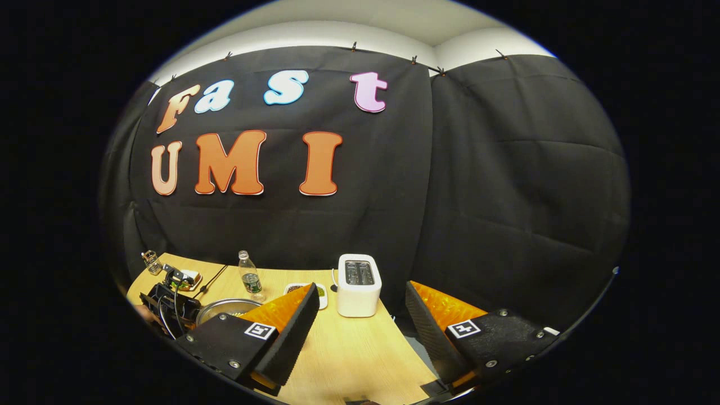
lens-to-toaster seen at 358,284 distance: 16.2 in
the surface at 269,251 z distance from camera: 26.5 in
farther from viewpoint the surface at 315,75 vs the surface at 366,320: the surface at 315,75
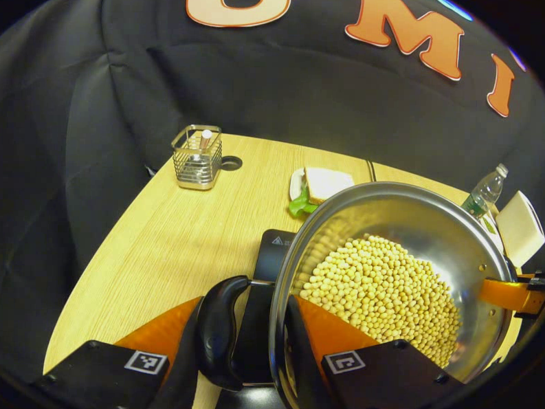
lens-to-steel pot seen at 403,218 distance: 8.6 in
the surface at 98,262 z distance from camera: 9.5 in
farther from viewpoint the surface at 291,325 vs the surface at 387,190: the surface at 387,190
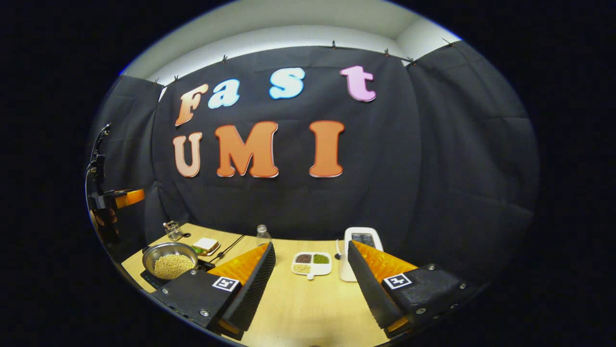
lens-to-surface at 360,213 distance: 28.0 in
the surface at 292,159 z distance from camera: 25.4 in
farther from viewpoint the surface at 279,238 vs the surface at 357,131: the surface at 279,238
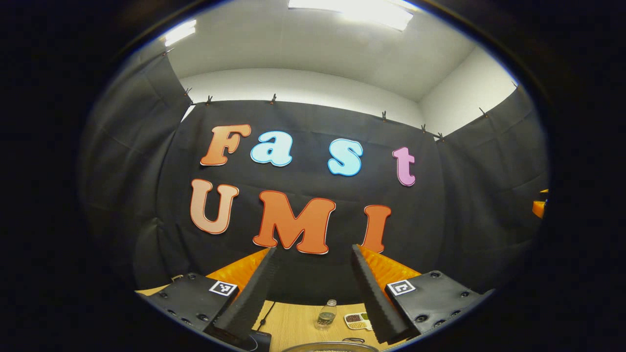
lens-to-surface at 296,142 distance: 25.6 in
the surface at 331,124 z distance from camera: 25.7 in
